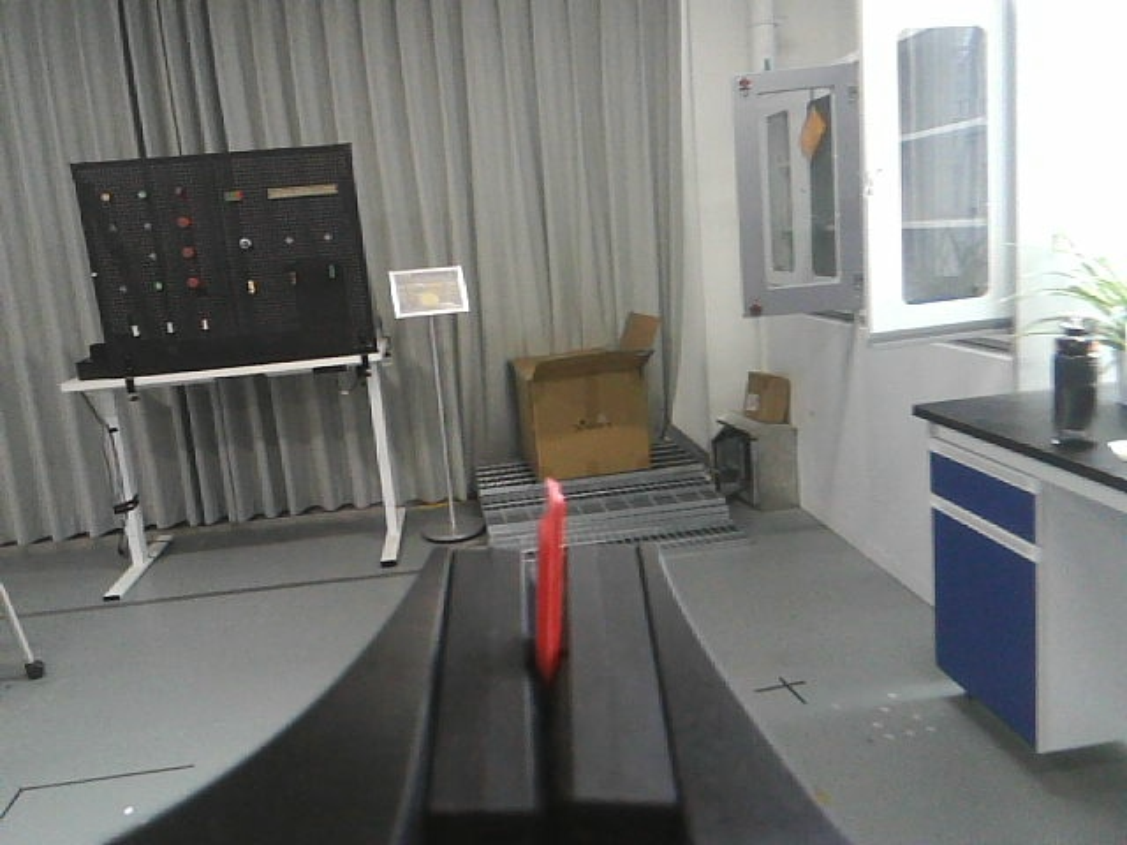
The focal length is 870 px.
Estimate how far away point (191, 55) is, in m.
3.635
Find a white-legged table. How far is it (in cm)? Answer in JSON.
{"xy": [261, 368], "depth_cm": 320.2}
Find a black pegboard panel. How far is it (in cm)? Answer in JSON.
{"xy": [220, 247], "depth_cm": 312.6}
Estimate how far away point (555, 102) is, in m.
3.837
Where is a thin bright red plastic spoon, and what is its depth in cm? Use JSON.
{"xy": [555, 590], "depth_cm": 9.1}
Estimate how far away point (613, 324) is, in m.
4.073
